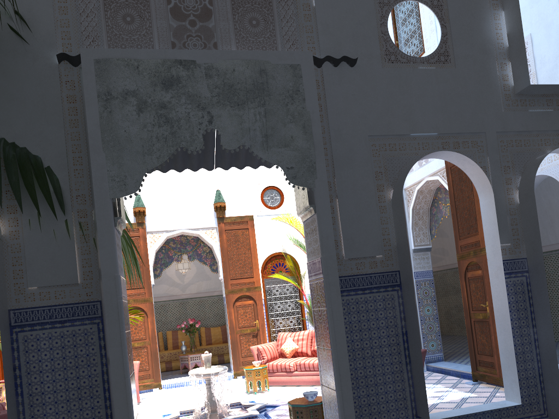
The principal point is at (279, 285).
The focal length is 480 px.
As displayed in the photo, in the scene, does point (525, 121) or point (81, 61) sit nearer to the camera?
point (81, 61)

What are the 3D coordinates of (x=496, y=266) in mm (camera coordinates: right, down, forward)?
(1424, -121, 3139)

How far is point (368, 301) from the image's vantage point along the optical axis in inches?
119

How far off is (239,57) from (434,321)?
4595 mm

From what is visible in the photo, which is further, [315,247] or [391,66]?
[391,66]

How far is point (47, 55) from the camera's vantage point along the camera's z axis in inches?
106

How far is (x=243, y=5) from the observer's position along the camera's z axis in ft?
9.72

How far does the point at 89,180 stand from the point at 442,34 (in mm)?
2525

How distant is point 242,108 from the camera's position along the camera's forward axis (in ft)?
8.57

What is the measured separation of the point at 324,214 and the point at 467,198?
277 centimetres

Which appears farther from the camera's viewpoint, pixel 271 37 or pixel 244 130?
pixel 271 37

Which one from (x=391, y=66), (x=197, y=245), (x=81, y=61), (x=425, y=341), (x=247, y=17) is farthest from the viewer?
(x=197, y=245)

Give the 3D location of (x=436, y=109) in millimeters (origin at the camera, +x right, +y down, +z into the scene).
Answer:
(1053, -1175, 3207)

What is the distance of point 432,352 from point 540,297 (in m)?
3.12

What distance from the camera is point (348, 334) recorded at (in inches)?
117

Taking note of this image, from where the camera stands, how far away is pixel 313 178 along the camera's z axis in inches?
106

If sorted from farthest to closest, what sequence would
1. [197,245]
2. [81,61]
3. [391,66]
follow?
[197,245], [391,66], [81,61]

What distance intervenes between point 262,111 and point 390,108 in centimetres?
98

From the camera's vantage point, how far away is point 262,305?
7.50 meters

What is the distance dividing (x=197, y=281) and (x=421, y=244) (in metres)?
4.91

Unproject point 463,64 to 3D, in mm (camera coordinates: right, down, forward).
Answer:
(1263, -1515, 3278)

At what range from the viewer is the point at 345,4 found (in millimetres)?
3112

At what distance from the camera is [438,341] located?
20.5 feet
